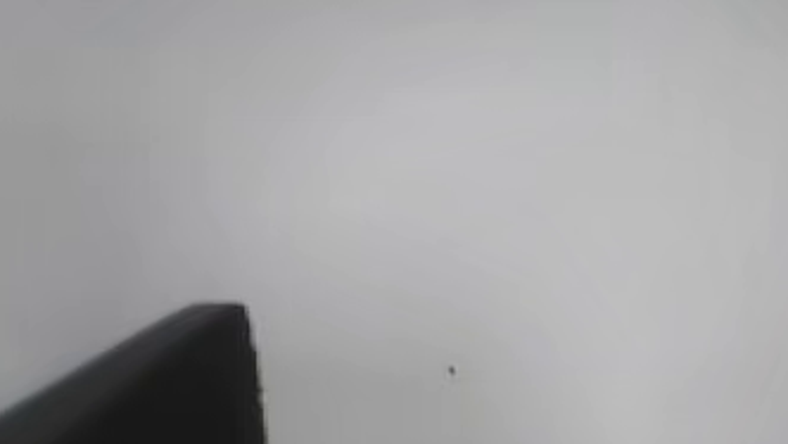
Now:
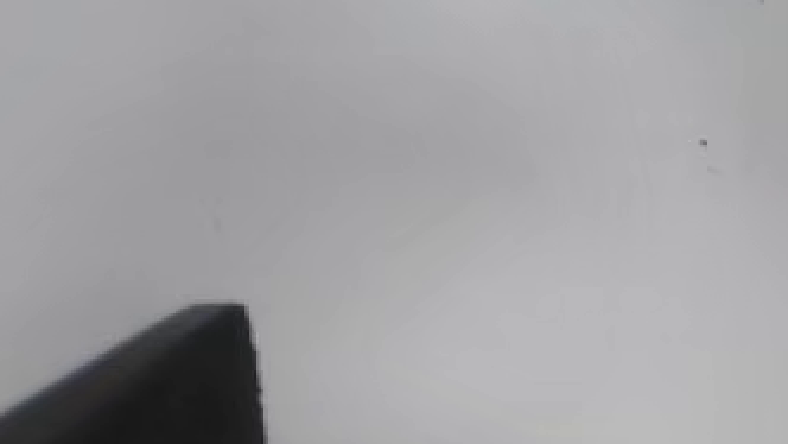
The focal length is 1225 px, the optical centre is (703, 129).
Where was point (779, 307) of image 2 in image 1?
[752, 106]
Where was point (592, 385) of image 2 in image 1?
[555, 202]
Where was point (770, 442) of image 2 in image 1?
[745, 253]
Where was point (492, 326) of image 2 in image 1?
[444, 143]
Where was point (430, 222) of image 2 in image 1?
[368, 29]
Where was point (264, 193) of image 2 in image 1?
[181, 5]
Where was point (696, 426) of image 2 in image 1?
[667, 239]
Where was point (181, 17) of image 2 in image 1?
out of view
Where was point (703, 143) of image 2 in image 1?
out of view
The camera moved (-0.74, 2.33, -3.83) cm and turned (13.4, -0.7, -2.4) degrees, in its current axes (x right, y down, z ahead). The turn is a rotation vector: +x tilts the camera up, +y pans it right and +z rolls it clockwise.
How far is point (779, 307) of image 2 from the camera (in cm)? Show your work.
Match in image 1: (752, 106)
Lens distortion: small
Corrected for the turn = (752, 106) rotated by (-13.4, 0.7, 2.4) degrees = (763, 399)
Parallax in y = 399 − 307 = 92 px
Pixels from centre = 399 − 129 = 270 px
Depth = (focal length × move down − pixels from centre × move ahead) / parallax = (1225 × 2.33 − 270 × (-3.83)) / 92 = (2854.25 − (-1034.1)) / 92 = 3888.35 / 92 = 42.3 cm
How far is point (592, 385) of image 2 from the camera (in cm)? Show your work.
Match in image 1: (555, 202)
Lens distortion: small
Corrected for the turn = (555, 202) rotated by (-13.4, 0.7, 2.4) degrees = (555, 492)
Parallax in y = 492 − 385 = 107 px
Pixels from centre = 492 − 129 = 363 px
Depth = (focal length × move down − pixels from centre × move ahead) / parallax = (1225 × 2.33 − 363 × (-3.83)) / 107 = (2854.25 − (-1390.29)) / 107 = 4244.54 / 107 = 39.7 cm
